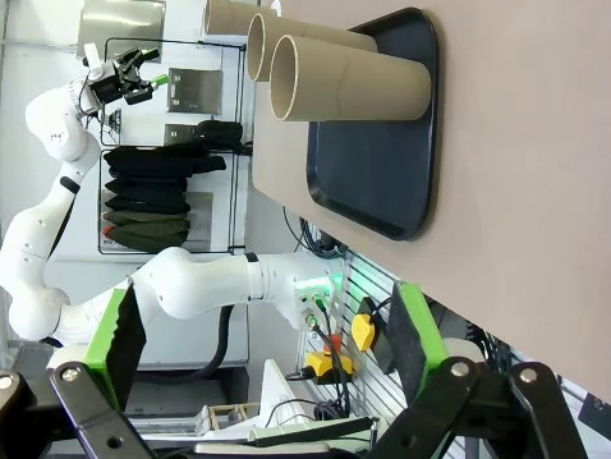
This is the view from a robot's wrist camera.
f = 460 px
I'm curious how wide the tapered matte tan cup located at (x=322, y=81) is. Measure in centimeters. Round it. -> 7 centimeters
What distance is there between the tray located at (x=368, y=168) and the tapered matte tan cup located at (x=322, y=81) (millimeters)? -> 218 millimeters
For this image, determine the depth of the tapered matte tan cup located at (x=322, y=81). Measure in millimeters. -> 420 millimeters
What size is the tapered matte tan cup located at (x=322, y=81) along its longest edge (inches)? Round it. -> 7 inches
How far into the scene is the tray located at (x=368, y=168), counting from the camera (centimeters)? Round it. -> 60 centimeters
